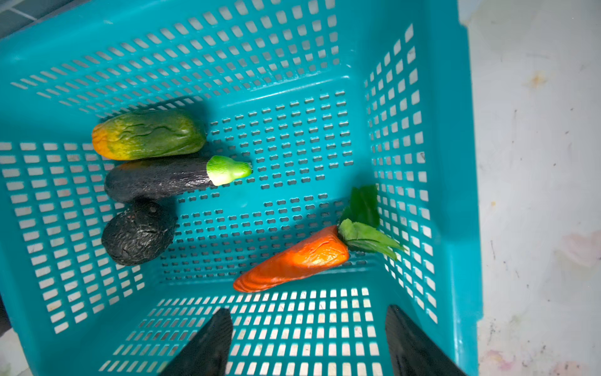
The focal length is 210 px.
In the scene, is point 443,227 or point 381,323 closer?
point 443,227

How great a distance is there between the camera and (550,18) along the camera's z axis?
17.3 centimetres

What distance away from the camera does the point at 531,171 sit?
0.625 feet

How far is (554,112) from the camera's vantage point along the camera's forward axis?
18.1 centimetres

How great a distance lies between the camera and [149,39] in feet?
0.456

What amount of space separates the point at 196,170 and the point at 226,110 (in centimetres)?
6.8

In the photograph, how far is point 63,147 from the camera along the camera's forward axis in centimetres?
21.1

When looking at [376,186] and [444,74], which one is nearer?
[444,74]

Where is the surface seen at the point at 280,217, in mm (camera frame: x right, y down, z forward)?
(-27, 22, 234)

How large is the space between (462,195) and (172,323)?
28.2 cm

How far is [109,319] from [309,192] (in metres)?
0.254

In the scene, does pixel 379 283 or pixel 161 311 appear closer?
pixel 379 283

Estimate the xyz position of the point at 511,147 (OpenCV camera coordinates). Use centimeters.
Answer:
(18.5, -4.2, 19.0)

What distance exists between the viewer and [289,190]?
0.749 feet

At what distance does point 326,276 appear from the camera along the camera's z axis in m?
0.235

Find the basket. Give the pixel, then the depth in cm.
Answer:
(451,163), 10.6 cm

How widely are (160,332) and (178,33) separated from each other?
10.01 inches

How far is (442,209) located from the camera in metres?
0.112
